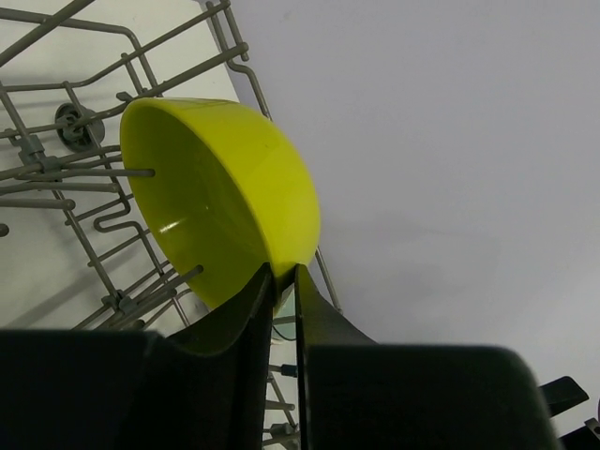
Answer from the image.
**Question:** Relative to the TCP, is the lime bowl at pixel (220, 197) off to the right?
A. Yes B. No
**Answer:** B

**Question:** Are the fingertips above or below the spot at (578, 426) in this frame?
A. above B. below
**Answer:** A

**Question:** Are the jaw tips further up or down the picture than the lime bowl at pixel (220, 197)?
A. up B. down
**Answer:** B

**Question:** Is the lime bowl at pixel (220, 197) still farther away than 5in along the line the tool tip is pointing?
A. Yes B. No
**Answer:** B

